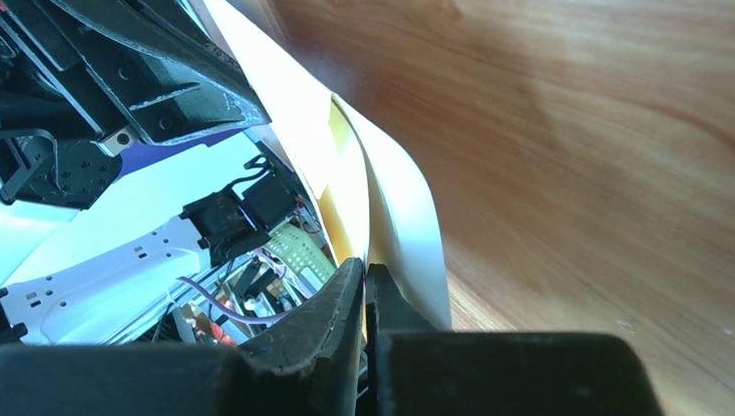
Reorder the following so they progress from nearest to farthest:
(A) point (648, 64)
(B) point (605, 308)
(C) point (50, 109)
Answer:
(A) point (648, 64) → (B) point (605, 308) → (C) point (50, 109)

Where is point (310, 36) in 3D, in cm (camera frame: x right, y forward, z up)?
(-2.0, 15.7, 6.2)

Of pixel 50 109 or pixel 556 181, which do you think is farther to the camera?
pixel 50 109

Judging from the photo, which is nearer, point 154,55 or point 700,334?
point 700,334

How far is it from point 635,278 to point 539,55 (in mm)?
50

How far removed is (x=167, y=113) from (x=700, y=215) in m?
0.233

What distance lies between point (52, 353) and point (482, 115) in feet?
0.280

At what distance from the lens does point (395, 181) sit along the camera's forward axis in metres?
0.132

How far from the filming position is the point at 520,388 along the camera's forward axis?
0.101ft

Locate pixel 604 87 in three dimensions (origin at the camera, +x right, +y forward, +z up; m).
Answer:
(0.035, 0.062, 0.018)

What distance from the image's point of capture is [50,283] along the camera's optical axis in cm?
46.1

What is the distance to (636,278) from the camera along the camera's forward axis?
0.282 ft

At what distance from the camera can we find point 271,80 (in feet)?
0.510

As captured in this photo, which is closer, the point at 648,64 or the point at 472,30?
the point at 648,64

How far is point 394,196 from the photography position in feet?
0.438

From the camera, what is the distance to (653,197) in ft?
0.224

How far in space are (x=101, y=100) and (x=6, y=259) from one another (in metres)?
0.210

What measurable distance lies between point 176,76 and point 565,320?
19.4cm

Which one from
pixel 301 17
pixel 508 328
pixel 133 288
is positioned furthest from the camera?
pixel 133 288

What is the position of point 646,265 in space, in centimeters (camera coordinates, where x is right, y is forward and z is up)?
(5.4, 8.0, -1.1)

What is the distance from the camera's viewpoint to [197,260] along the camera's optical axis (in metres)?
0.534

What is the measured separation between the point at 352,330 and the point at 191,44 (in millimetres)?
158

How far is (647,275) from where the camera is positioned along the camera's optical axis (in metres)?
0.082
